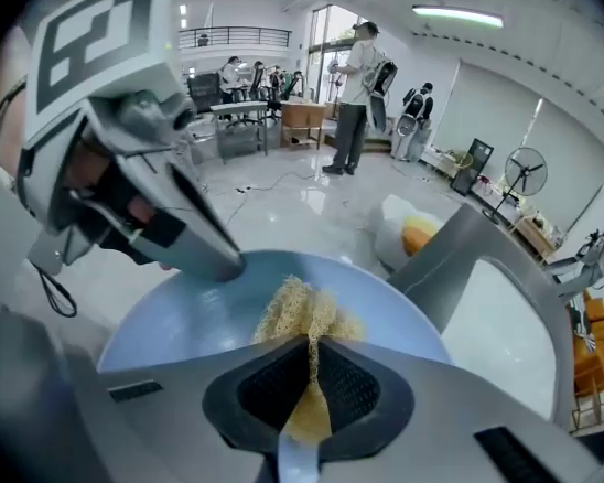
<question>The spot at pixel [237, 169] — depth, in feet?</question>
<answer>6.6</answer>
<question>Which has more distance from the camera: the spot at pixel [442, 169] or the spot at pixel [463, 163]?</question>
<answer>spot at pixel [442, 169]</answer>
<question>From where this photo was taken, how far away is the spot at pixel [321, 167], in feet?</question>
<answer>7.1</answer>
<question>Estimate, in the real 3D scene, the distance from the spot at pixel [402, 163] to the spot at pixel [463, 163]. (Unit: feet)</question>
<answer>3.7</answer>
